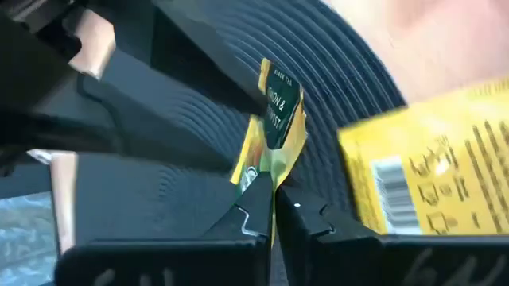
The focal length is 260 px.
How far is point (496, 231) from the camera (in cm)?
8.0
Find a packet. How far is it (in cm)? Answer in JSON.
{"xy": [426, 153], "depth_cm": 9.4}
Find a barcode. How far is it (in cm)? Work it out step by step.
Position in the image: (402, 221)
Edge pixels: (380, 202), (409, 194)
Apparent size = sqrt((409 - 380)^2 + (202 - 194)^2) = 30 px
Actual size: about 1.1 cm
Distance from the camera = focal length * actual size / apparent size = 260 * 1.1 / 30 = 9.5 cm
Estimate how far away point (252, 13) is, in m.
0.160
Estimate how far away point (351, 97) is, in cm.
11.9
